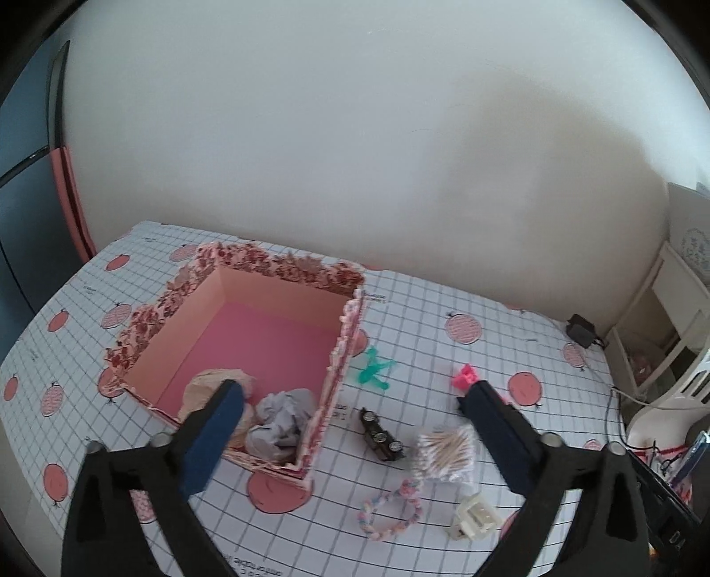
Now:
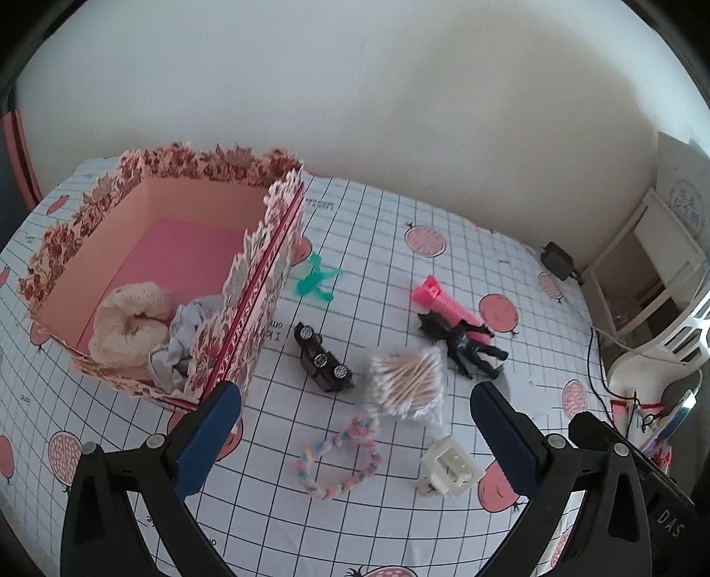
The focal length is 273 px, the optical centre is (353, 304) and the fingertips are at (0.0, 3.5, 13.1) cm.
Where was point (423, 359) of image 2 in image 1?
[460, 435]
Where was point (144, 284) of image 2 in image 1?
[234, 371]
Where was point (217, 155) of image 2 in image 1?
[289, 260]
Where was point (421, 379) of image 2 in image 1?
[457, 450]
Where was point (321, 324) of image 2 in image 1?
[379, 407]
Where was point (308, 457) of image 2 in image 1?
[366, 509]
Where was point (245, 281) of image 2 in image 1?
[330, 384]
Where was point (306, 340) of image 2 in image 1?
[369, 422]
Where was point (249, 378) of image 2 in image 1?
[320, 449]
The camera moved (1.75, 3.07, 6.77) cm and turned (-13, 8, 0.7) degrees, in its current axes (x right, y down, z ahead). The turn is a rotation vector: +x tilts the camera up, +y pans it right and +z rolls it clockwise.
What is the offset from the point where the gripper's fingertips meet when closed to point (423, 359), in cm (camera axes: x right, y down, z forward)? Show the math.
Match in image 1: (460, 435)
Lens distortion: too large to triangulate
Estimated depth ≈ 23.3 cm
Right of the camera ≈ 6.2 cm
Down from the camera ≈ 4.9 cm
From the fingertips = (right, down, depth) − fingertips = (6.2, 4.9, 23.3) − (0.0, 3.5, 13.1) = (6.2, 1.4, 10.2) cm
Between the fingers? no
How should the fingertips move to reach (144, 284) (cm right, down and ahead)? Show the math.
Match in image 1: (234, 371)
Lens distortion: too large to triangulate
Estimated depth ≈ 18.5 cm
Right of the camera ≈ -18.1 cm
Down from the camera ≈ -1.7 cm
From the fingertips = (right, down, depth) − fingertips = (-18.1, -1.7, 18.5) − (0.0, 3.5, 13.1) = (-18.1, -5.2, 5.4) cm
Between the fingers? no
